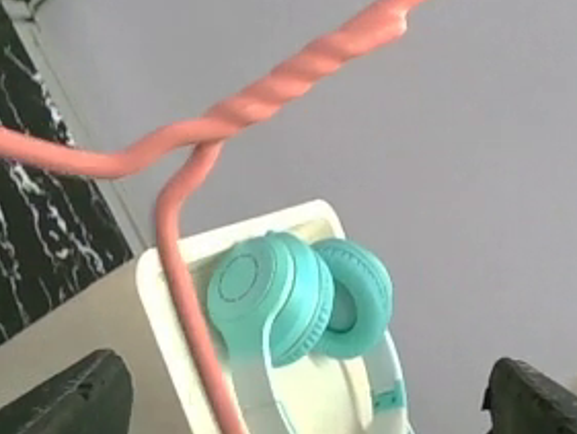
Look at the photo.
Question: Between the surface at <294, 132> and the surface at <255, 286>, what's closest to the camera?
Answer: The nearer one is the surface at <255, 286>.

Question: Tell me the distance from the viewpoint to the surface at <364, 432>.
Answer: I'd say 58.9cm.

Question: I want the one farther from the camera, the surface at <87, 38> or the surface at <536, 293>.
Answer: The surface at <87, 38> is further away.

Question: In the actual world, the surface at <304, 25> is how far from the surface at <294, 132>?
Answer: They're about 11.5cm apart.

